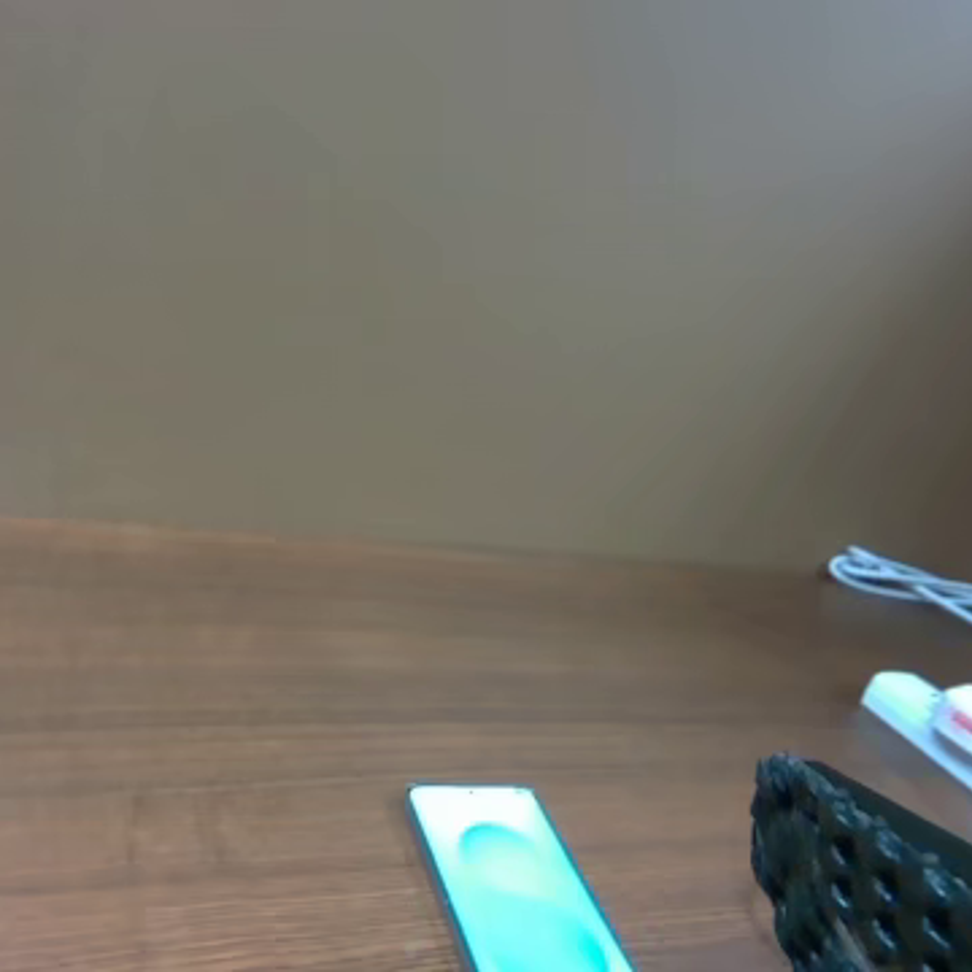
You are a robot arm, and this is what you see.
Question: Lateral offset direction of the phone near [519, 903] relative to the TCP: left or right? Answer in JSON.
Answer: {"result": "right"}

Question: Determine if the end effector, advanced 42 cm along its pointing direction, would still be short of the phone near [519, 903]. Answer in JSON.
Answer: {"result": false}

